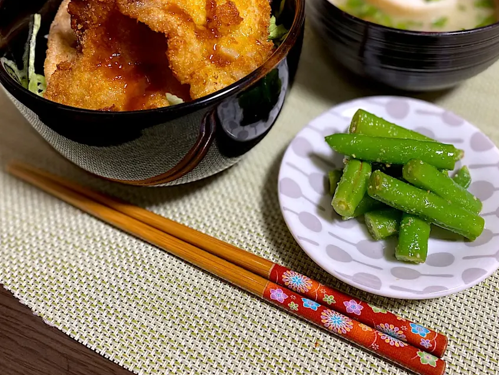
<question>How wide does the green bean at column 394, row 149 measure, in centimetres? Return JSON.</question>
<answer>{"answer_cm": 1.1}</answer>
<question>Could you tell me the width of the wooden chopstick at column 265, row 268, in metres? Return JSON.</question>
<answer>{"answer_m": 0.007}</answer>
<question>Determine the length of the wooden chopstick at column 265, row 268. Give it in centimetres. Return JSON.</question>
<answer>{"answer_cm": 20.0}</answer>
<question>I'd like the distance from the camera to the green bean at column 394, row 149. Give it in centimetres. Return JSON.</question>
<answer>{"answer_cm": 39.0}</answer>
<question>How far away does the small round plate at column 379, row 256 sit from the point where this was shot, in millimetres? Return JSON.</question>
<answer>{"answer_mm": 371}</answer>
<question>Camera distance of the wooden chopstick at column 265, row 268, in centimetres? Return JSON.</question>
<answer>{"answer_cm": 37.0}</answer>
